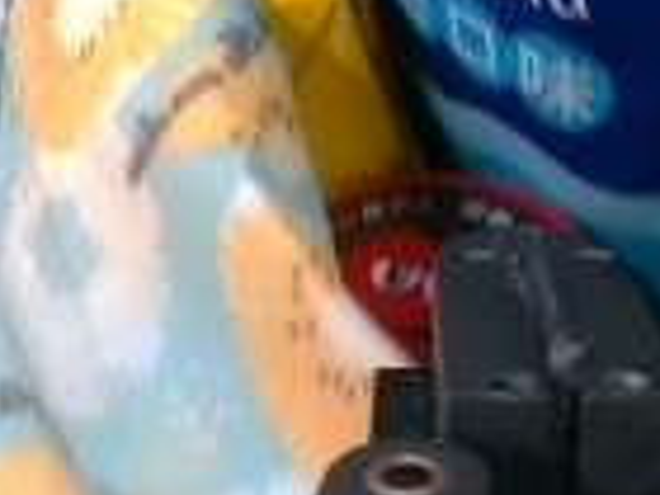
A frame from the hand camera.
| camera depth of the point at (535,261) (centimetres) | 9.7 |
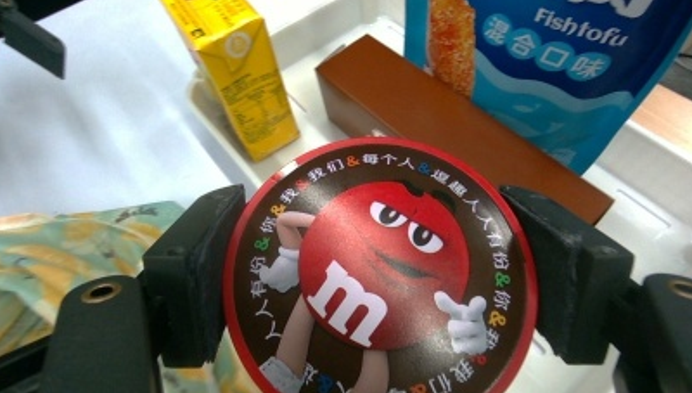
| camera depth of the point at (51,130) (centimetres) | 32.9 |
